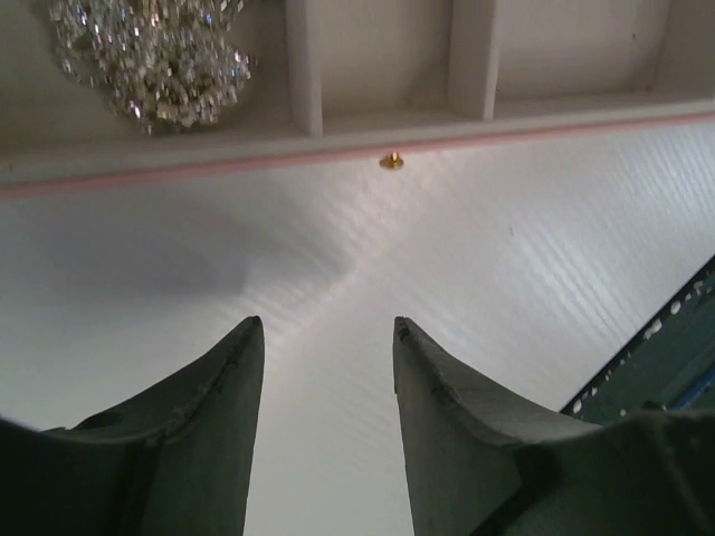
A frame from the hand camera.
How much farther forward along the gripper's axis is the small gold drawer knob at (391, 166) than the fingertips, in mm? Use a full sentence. The fingertips would draw level with the small gold drawer knob at (391, 166) after a forward move of 47mm.
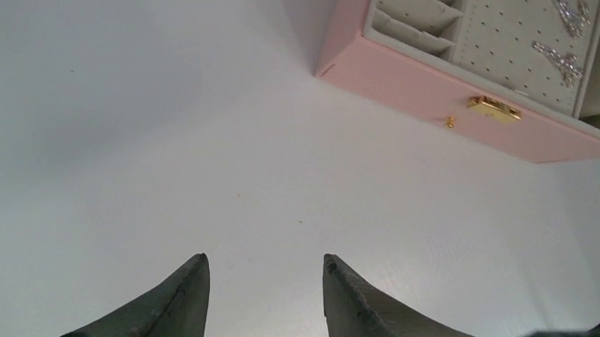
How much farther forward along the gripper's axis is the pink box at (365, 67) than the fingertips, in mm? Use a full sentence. The fingertips would draw level with the pink box at (365, 67) after a forward move of 166mm.
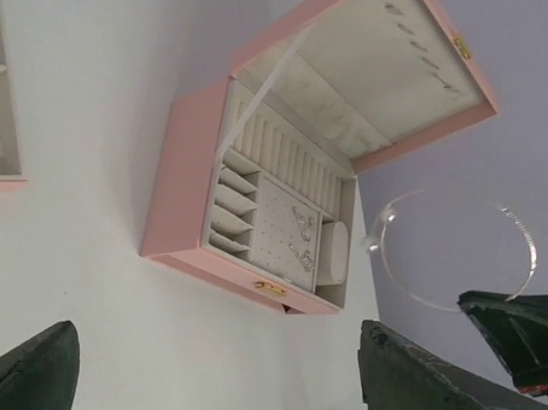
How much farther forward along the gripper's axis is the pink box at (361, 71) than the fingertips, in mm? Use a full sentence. The fingertips would draw level with the pink box at (361, 71) after a forward move of 380mm.
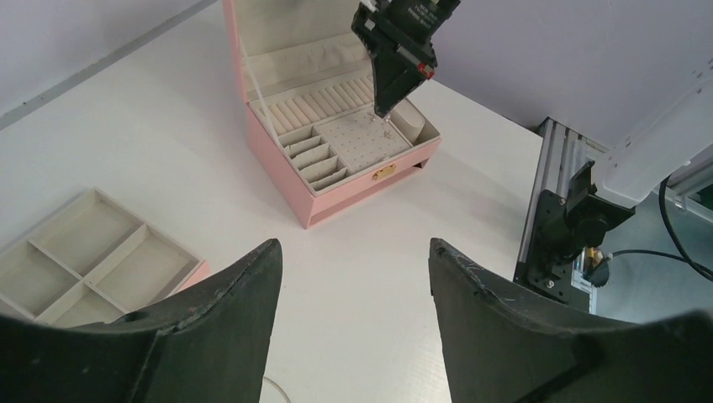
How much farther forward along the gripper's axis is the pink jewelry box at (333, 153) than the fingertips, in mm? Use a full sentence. The fingertips would draw level with the pink jewelry box at (333, 153) after a forward move of 272mm.
